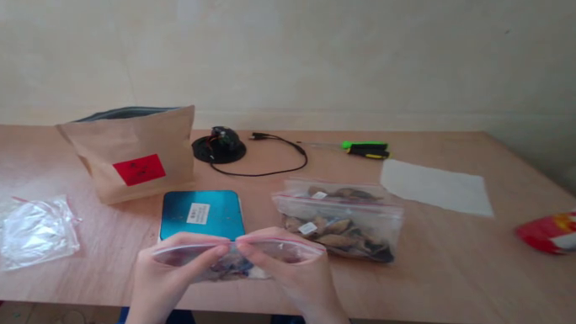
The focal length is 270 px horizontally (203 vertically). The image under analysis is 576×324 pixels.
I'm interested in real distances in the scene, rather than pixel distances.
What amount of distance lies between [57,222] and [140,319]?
291mm

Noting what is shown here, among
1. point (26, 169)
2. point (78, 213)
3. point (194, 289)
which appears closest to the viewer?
point (194, 289)

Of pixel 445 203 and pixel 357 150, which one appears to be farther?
pixel 357 150

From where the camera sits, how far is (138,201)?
1.406ft

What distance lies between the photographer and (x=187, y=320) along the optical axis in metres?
0.384

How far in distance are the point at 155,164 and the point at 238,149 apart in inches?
9.82

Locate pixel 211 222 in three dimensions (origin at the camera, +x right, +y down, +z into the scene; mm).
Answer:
(-113, 122, 393)

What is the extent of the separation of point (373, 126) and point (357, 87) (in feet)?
0.502

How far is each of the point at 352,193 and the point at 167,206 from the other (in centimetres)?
29.9

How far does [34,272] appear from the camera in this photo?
0.272 m

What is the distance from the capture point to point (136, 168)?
34.8 centimetres

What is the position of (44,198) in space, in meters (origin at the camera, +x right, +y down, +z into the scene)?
(-0.429, 0.082, 0.374)

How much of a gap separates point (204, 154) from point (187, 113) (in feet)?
0.805

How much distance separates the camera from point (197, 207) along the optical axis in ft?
1.347

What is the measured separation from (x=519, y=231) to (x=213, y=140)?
0.547 meters

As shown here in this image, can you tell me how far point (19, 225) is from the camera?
31.5cm

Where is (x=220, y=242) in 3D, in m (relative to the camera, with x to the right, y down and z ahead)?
(-0.061, 0.100, 0.238)

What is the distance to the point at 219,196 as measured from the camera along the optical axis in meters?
0.444

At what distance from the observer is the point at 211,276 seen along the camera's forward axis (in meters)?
0.277

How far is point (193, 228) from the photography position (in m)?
0.375

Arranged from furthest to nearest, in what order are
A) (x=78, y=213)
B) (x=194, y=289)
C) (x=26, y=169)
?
(x=26, y=169), (x=78, y=213), (x=194, y=289)
